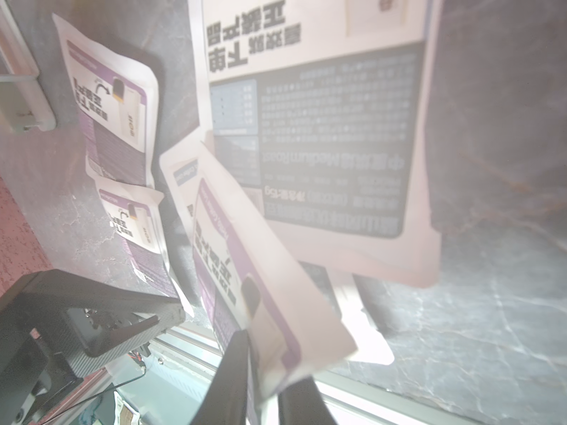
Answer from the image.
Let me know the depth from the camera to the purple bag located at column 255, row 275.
Somewhere near 8.4 cm.

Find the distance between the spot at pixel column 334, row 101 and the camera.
The spot at pixel column 334, row 101 sits about 9.0 cm away.

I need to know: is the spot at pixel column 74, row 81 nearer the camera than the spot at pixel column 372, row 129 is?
no

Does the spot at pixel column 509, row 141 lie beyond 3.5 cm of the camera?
yes

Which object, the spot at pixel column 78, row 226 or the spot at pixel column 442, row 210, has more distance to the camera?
The spot at pixel column 78, row 226 sits farther back.

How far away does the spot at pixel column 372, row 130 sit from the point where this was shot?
9.0 cm or so.

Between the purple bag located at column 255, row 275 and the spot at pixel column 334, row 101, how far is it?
It's about 6.6 cm.

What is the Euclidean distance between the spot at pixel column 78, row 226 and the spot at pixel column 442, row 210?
I get 40.8 cm.

